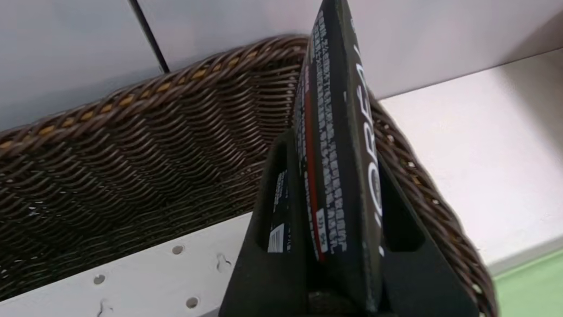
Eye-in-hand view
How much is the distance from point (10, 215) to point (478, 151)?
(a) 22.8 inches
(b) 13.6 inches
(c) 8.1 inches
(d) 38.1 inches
(b) 13.6 inches
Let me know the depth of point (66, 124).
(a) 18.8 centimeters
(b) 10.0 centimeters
(a) 18.8 centimeters
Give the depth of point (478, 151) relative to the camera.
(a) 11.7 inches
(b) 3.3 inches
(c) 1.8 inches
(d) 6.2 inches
(a) 11.7 inches
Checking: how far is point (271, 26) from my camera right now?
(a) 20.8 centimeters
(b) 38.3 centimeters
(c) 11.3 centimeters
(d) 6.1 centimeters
(a) 20.8 centimeters
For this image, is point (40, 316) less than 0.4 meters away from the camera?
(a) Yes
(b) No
(a) Yes
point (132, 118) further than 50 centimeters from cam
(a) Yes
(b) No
(b) No
